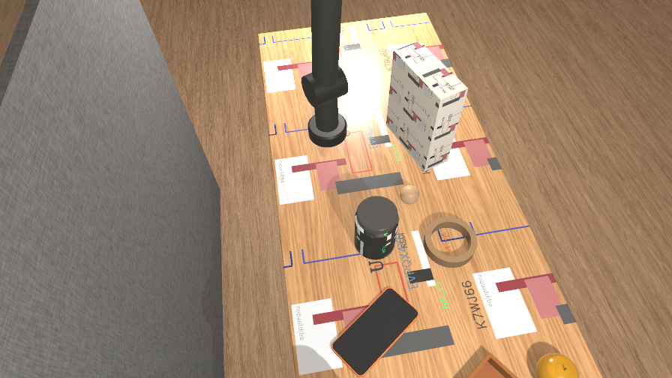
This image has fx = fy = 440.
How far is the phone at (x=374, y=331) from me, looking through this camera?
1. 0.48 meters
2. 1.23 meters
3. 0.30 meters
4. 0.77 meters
4. 0.77 meters
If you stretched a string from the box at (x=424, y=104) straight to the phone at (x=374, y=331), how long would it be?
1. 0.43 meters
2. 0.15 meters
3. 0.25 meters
1. 0.43 meters
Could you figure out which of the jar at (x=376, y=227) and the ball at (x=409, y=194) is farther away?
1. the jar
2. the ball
2. the ball
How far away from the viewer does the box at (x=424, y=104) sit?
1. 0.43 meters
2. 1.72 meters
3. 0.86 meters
3. 0.86 meters
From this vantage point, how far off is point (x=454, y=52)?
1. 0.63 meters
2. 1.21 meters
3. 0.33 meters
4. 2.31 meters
4. 2.31 meters
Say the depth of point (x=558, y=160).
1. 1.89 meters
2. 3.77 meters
1. 1.89 meters
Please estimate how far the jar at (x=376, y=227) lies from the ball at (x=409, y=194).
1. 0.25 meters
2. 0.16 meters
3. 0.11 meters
2. 0.16 meters
